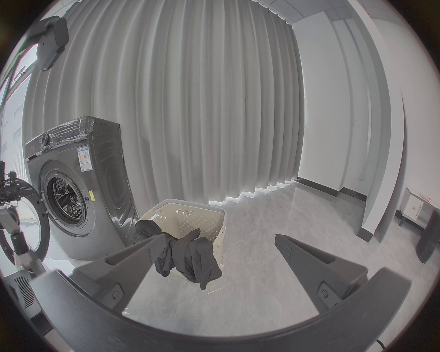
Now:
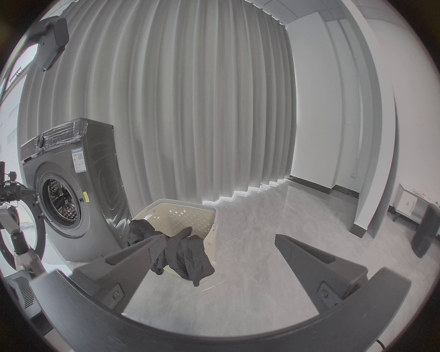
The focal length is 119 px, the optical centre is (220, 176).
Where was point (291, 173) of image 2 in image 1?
[298, 174]
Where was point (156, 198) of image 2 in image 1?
[163, 197]
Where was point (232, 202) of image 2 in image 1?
[239, 203]
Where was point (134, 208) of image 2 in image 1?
[141, 207]
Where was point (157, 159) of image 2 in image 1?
[164, 158]
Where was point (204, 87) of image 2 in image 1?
[212, 86]
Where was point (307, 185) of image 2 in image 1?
[315, 187]
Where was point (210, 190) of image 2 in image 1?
[217, 190]
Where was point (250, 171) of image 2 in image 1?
[257, 172]
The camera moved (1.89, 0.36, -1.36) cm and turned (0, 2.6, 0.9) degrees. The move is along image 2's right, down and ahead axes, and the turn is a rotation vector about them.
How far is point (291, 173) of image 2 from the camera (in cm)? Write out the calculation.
Match in image 1: (298, 174)
Lens distortion: too large to triangulate
Estimated depth ≈ 192.2 cm
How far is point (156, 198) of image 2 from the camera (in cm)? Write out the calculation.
Match in image 1: (163, 197)
Lens distortion: too large to triangulate
Estimated depth ≈ 96.5 cm
